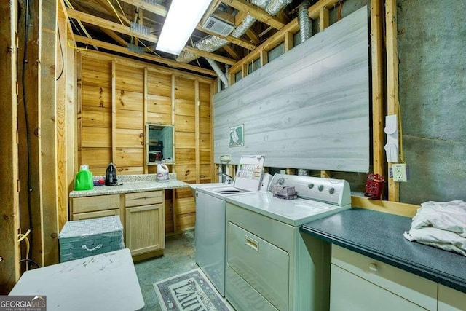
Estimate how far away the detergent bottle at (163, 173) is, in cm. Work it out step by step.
Edge pixels: (162, 163), (162, 181)
Physical size: about 27.6 cm
Size in pixels = 181 - 163 = 18 px
Focal length: about 190 px
Distance from the camera = focal length * physical size / size in pixels = 190 * 27.6 / 18 = 291.3 cm
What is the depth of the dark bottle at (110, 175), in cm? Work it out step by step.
Edge pixels: (111, 162), (111, 185)
Physical size: about 30.1 cm
Size in pixels = 185 - 162 = 23 px
Distance from the camera = focal length * physical size / size in pixels = 190 * 30.1 / 23 = 248.7 cm
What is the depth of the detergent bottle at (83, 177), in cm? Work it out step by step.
Edge pixels: (83, 164), (83, 190)
Physical size: about 29.3 cm
Size in pixels = 190 - 164 = 26 px
Distance from the camera = focal length * physical size / size in pixels = 190 * 29.3 / 26 = 214.1 cm
